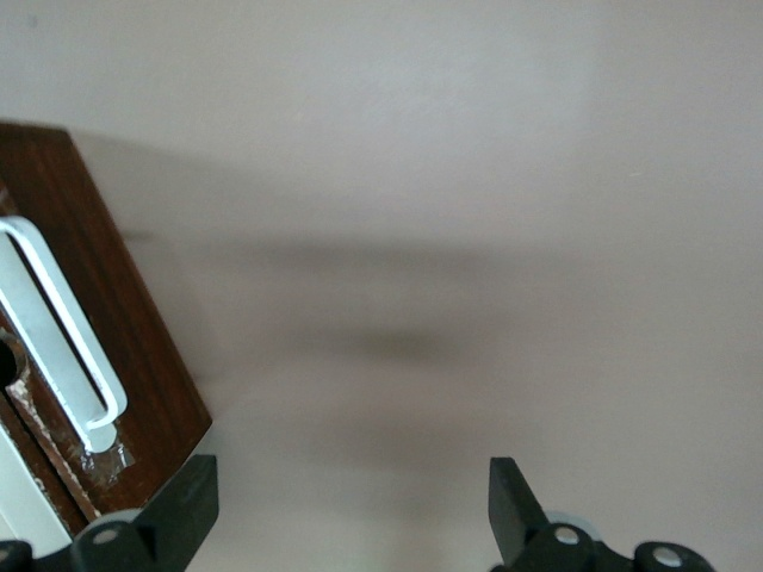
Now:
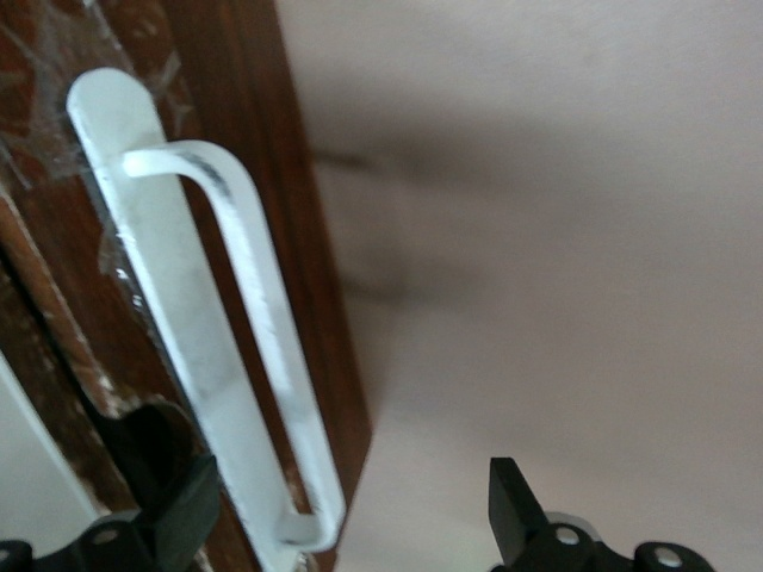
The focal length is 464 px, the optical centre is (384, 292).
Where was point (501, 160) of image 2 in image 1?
[223, 216]
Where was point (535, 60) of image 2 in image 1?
[221, 163]
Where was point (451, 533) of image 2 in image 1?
[296, 496]
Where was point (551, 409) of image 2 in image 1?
[315, 366]
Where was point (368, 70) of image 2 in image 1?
[140, 184]
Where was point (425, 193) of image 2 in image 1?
[190, 244]
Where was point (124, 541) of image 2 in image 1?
on the gripper
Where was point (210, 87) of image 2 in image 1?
[33, 202]
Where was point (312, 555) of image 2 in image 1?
[127, 450]
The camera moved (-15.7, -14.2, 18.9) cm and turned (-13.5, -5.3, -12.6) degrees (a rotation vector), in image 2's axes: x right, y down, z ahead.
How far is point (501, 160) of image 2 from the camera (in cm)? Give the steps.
Same point in image 1: (223, 216)
Lens distortion: small
With the camera's turn undone = (223, 216) rotated by (13.5, 5.3, 12.6) degrees = (293, 70)
Shift in x = 293 - 501 = -208 px
Pixels from centre = 293 - 384 = -91 px
Depth = (focal length · move right - pixels from centre · move ahead) / shift = (464 · (-15.7) - (-91) · 18.9) / (-208) = (-7284.8 - (-1719.9)) / (-208) = -5564.9 / (-208) = 26.8 cm
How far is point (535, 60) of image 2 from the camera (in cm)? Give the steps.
Same point in image 1: (221, 163)
Lens distortion: small
With the camera's turn undone = (221, 163) rotated by (13.5, 5.3, 12.6) degrees = (300, 9)
Shift in x = 300 - 535 = -235 px
Pixels from centre = 300 - 384 = -84 px
Depth = (focal length · move right - pixels from centre · move ahead) / shift = (464 · (-15.7) - (-84) · 18.9) / (-235) = (-7284.8 - (-1587.6)) / (-235) = -5697.2 / (-235) = 24.2 cm
